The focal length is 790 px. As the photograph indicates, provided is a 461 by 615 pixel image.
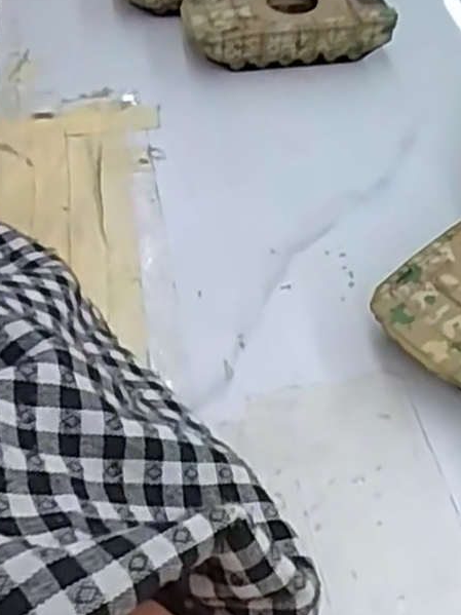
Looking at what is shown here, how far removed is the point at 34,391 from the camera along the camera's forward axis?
6.48 inches

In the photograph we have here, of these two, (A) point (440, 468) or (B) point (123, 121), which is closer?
(A) point (440, 468)

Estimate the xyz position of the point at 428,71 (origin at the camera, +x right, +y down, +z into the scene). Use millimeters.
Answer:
(98, -117, 384)

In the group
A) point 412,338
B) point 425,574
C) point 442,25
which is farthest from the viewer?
point 442,25

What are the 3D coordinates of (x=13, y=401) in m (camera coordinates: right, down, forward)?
(-0.043, 0.019, 0.162)

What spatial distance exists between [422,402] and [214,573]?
0.127m

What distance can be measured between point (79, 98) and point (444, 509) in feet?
0.786

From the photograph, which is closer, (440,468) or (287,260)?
(440,468)

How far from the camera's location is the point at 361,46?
1.220 feet

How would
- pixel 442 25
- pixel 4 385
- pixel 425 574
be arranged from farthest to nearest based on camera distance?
pixel 442 25 → pixel 425 574 → pixel 4 385

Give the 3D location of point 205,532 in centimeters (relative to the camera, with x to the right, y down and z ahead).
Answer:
(-0.4, 4.0, 14.3)

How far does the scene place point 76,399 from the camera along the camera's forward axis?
0.559ft

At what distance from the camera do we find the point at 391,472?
0.822ft

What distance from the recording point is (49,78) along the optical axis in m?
0.364

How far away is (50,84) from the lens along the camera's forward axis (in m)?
0.361

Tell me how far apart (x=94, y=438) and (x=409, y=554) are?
0.113 metres

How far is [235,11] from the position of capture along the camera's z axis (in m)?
0.367

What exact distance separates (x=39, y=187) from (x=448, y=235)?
164 mm

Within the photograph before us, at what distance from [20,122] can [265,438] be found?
18.5cm

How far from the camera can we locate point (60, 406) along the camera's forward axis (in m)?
0.167

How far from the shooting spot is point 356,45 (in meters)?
0.371

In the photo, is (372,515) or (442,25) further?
(442,25)

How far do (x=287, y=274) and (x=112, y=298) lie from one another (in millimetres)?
66
